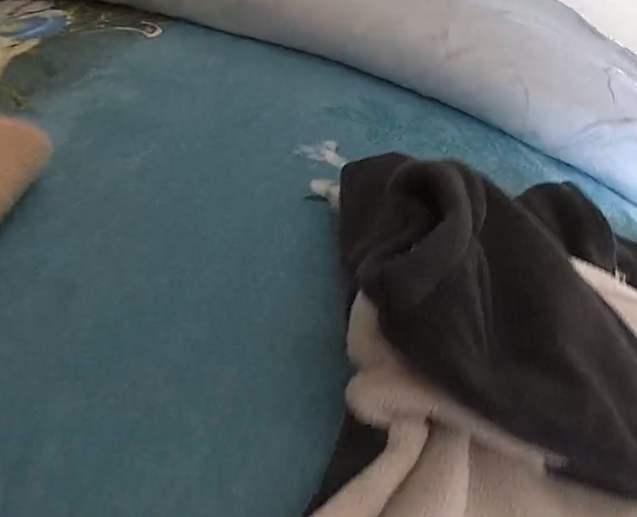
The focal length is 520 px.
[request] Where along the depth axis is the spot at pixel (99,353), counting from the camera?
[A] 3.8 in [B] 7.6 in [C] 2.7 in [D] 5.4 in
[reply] [B] 7.6 in
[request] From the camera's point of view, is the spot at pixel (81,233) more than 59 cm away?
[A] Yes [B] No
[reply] [B] No
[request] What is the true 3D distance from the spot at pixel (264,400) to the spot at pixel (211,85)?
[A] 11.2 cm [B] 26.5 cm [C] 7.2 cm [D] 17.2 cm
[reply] [B] 26.5 cm
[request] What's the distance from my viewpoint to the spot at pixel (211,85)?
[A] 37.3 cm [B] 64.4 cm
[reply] [A] 37.3 cm
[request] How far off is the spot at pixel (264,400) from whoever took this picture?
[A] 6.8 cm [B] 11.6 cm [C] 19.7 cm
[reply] [C] 19.7 cm
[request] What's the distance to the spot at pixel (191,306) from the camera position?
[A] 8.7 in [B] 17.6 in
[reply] [A] 8.7 in
